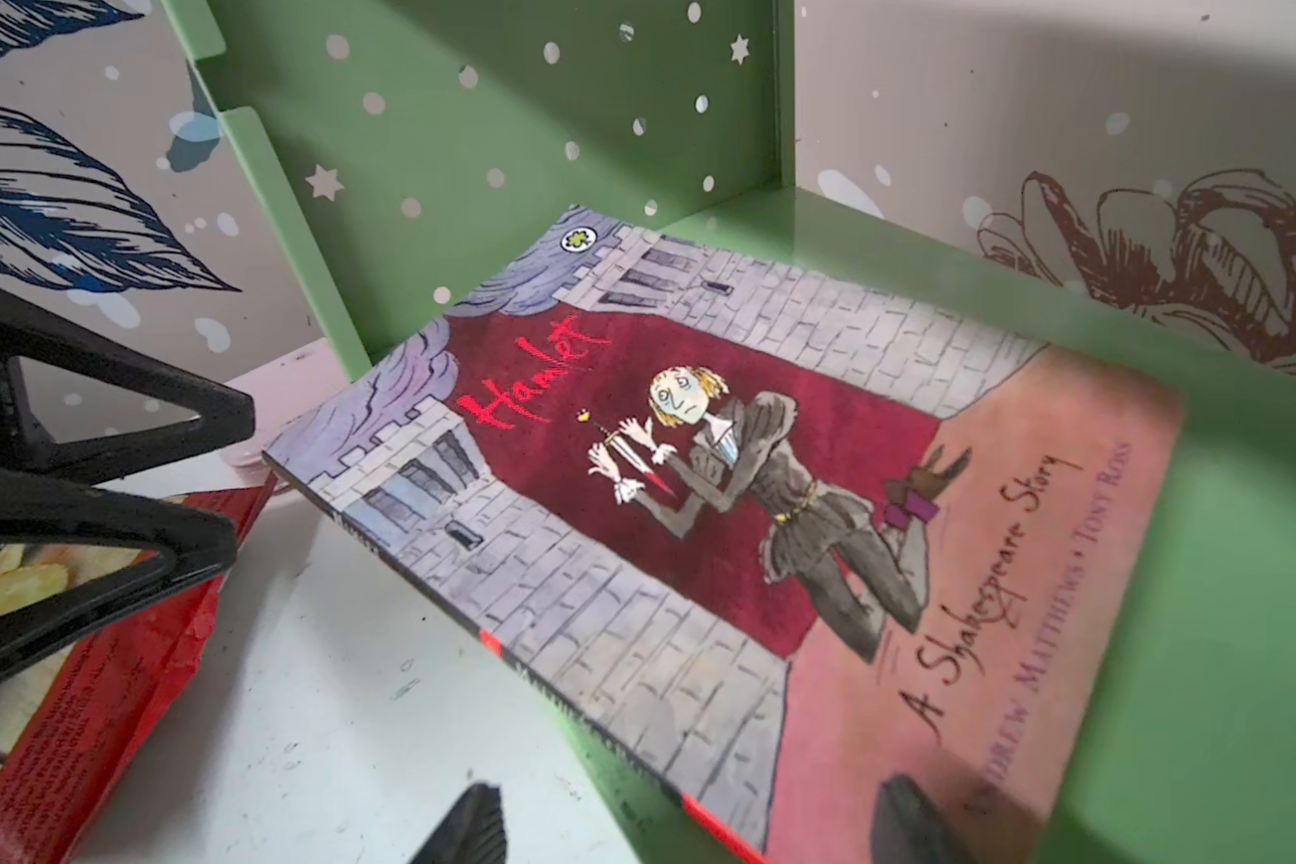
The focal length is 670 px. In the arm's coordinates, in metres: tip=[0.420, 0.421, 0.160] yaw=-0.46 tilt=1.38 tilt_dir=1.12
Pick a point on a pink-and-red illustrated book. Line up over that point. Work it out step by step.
Pink-and-red illustrated book: pixel (670, 504)
Going straight down, the gripper lands at: (700, 858)
Gap right in the image ~ -0.005 m
Gap up in the image ~ 0.069 m
Image right, in the arm's axes = (cos(yaw), sin(yaw)) = (cos(-0.46), sin(-0.46)) = (0.896, -0.444)
Image up, in the arm's axes = (-sin(yaw), cos(yaw)) = (0.444, 0.896)
Move = gap right * image right + gap up * image up = -0.005 * (0.896, -0.444) + 0.069 * (0.444, 0.896) = (0.026, 0.064) m
Goal = tip + move = (0.420, 0.421) + (0.026, 0.064) = (0.446, 0.485) m
Distance to move = sqrt(0.026**2 + 0.064**2) = 0.069 m
Lined up before the move (within 0.02 m)? 0.069 >= 0.02, so no
